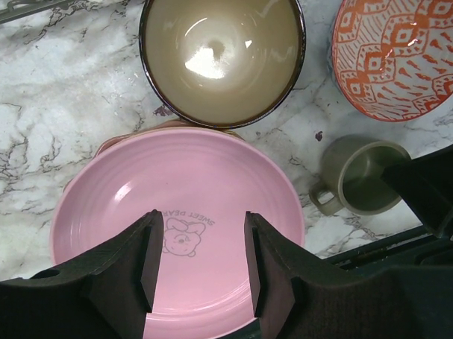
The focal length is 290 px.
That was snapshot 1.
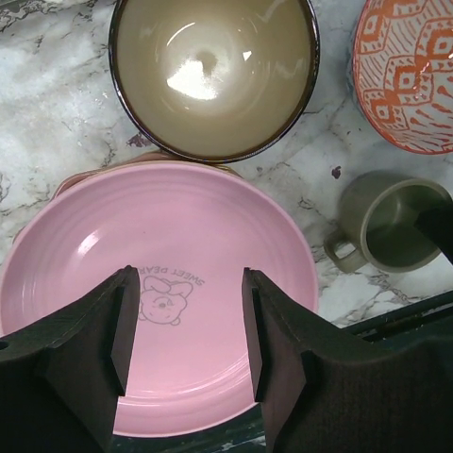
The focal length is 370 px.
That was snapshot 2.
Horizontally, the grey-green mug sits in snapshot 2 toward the right.
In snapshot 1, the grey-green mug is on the right.
